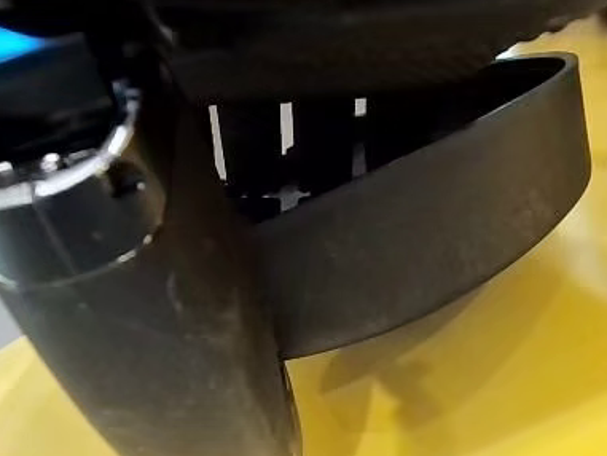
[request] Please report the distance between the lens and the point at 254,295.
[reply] 8.3 centimeters
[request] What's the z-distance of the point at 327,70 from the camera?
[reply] 6.6 centimeters
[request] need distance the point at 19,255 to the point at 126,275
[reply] 1.4 centimeters
